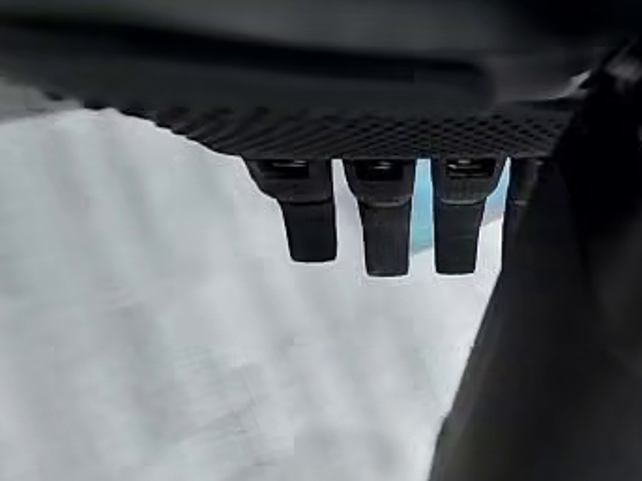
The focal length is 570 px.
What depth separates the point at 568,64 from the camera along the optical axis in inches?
2.21

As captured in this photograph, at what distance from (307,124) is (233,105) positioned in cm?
1.3

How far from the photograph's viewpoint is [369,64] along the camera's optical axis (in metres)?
0.061

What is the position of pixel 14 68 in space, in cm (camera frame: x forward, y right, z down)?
(6.9, -3.2, -1.9)

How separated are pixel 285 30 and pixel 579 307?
0.137ft

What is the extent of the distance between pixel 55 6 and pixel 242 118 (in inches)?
1.10

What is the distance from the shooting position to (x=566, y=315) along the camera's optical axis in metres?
0.058

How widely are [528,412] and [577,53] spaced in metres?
0.041

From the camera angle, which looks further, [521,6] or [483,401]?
[483,401]

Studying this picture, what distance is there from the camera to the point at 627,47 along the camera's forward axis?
52 millimetres

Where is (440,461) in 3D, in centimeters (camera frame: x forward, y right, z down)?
(8.5, 1.8, 3.3)

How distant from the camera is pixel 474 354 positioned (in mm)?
76

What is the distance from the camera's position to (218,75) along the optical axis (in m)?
0.067

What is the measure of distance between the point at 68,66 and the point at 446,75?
41mm

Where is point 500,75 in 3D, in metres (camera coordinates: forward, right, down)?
(0.059, 0.020, -0.018)

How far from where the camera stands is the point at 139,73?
0.068 meters

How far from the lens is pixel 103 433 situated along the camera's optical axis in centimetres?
65.8

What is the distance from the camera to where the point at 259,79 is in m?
0.067
